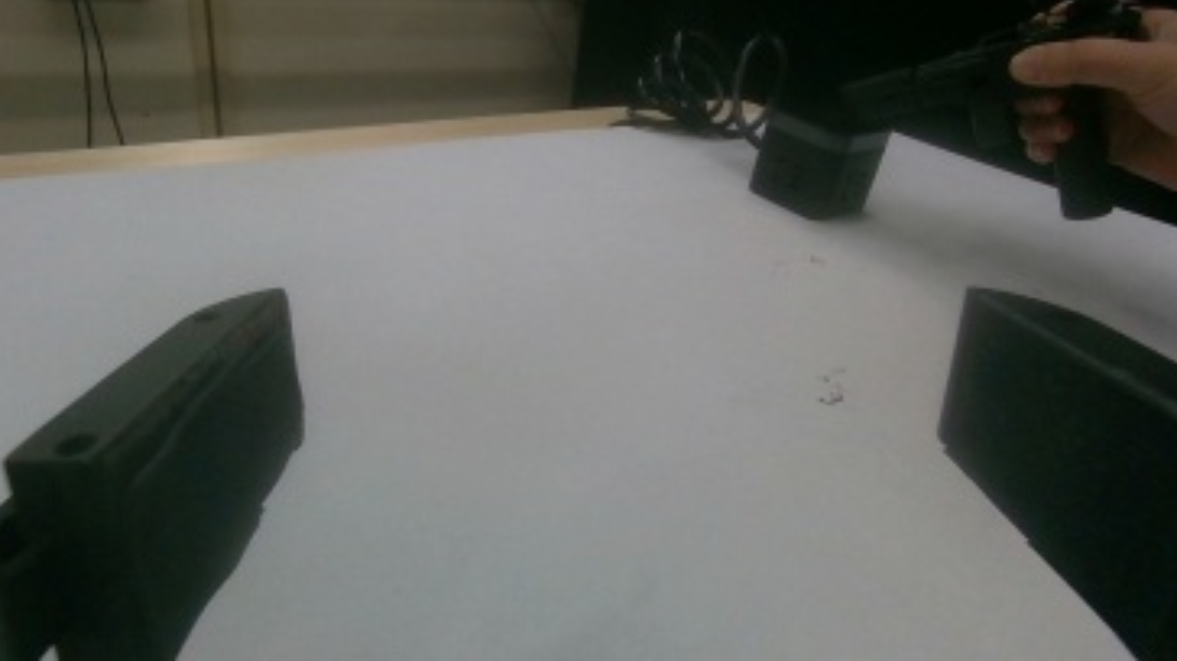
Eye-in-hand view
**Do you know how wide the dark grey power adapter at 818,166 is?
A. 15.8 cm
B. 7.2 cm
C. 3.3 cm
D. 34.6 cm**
B. 7.2 cm

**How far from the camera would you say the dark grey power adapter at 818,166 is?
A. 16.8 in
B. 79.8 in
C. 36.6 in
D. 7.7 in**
A. 16.8 in

